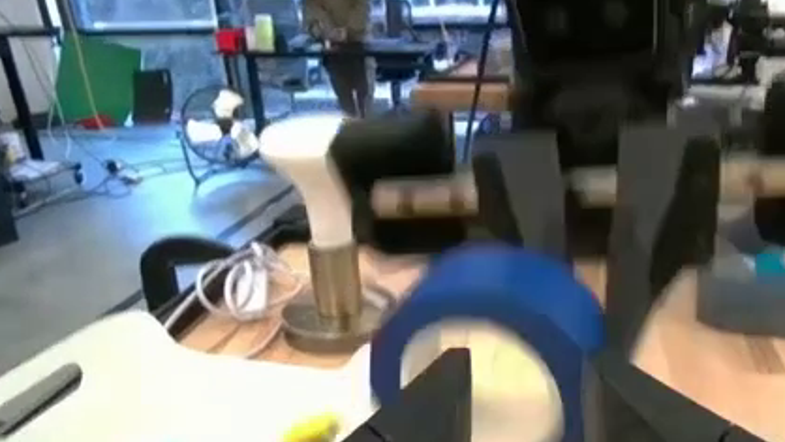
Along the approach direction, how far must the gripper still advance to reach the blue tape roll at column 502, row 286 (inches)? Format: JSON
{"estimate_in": 1.3}

